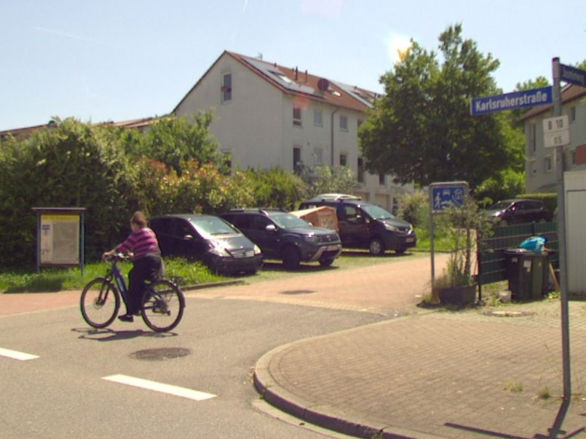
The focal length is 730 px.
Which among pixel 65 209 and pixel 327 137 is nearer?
pixel 65 209

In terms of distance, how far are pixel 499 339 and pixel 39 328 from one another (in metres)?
6.64

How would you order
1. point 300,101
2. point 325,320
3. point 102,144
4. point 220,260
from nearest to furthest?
point 325,320 < point 220,260 < point 102,144 < point 300,101

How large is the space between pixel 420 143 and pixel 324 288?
98.1 feet

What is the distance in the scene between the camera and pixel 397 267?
20.5 meters

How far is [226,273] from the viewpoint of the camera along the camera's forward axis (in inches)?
719

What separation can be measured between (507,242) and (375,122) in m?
33.7

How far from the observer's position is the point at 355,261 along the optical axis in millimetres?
23148

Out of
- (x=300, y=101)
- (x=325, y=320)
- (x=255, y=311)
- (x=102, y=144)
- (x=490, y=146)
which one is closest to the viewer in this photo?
(x=325, y=320)

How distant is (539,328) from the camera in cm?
980

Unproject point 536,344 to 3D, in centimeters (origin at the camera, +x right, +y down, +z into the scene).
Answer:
(283, 141, 857)

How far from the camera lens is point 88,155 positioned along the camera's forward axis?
62.0 feet

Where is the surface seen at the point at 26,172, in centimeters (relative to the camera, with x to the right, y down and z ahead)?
(-668, -115, 1797)

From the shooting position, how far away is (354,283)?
52.5ft

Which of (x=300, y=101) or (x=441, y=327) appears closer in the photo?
(x=441, y=327)

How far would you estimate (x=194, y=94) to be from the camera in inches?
2123

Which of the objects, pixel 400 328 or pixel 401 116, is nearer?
pixel 400 328

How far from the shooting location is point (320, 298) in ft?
44.0

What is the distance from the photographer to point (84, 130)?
1912cm

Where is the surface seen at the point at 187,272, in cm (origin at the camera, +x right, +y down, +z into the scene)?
(-151, 74, 1036)

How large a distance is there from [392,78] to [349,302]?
33.4m

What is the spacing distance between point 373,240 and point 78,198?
9.93 meters

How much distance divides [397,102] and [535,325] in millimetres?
35390
